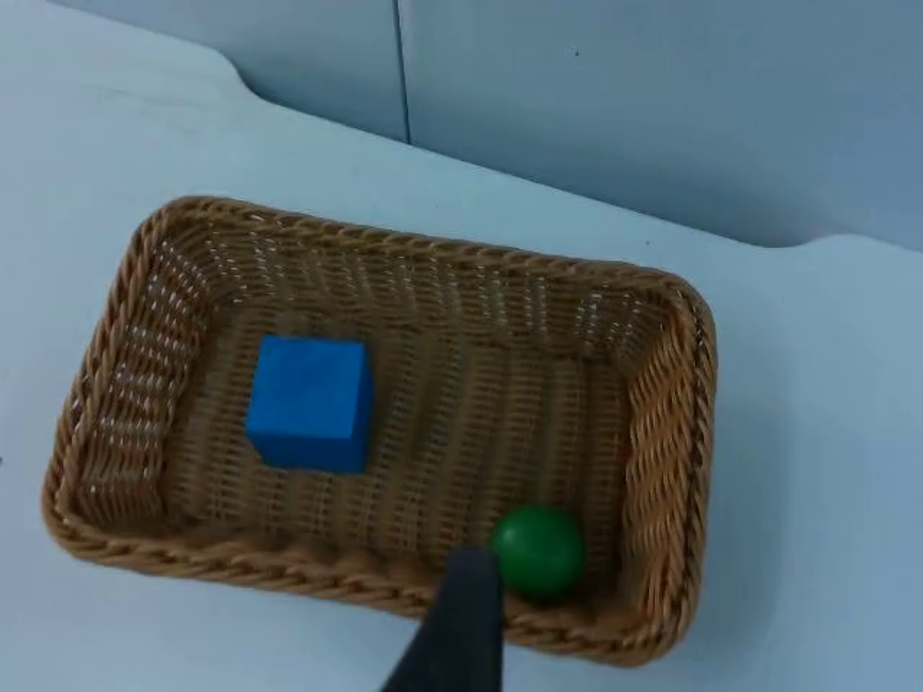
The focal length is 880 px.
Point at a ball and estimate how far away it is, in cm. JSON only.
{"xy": [538, 551], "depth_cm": 39.3}
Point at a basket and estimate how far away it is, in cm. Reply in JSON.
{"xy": [130, 310], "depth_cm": 43.4}
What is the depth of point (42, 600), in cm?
43.8
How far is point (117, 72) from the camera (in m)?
0.590
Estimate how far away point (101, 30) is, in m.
0.607
